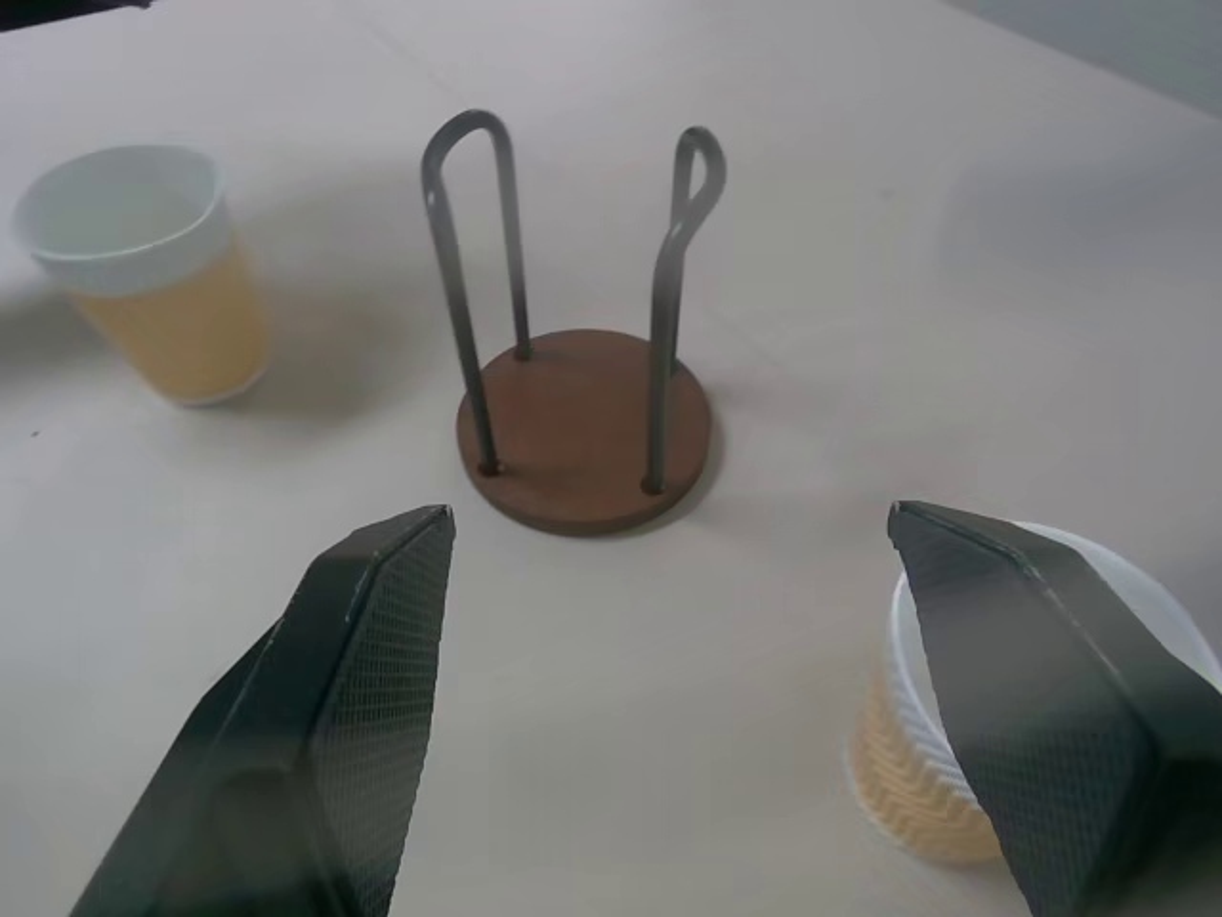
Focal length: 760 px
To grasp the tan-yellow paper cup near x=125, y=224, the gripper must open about sixty-seven millimetres.
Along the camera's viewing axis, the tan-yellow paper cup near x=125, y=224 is three hundred three millimetres out.
